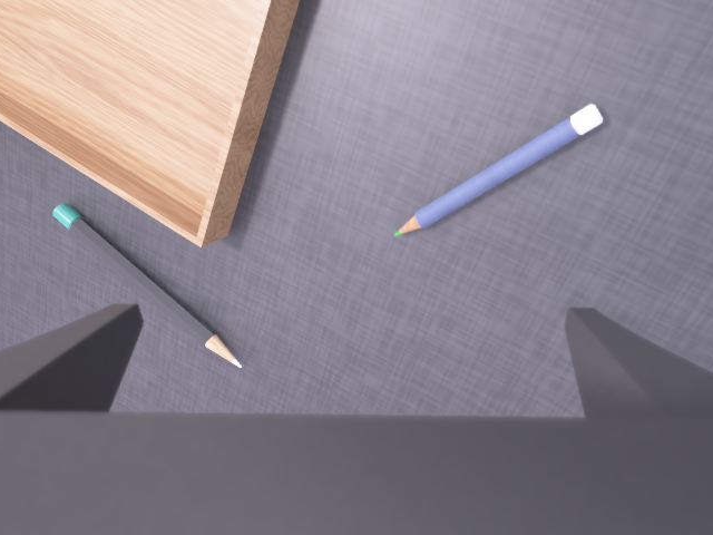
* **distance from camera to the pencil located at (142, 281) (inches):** 13.0
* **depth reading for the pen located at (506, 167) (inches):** 8.6
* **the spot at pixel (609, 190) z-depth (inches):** 8.4
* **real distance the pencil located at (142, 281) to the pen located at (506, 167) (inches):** 8.9
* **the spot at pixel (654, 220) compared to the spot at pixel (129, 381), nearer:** spot at pixel (654, 220)
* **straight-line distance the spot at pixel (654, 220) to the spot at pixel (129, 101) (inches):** 10.5
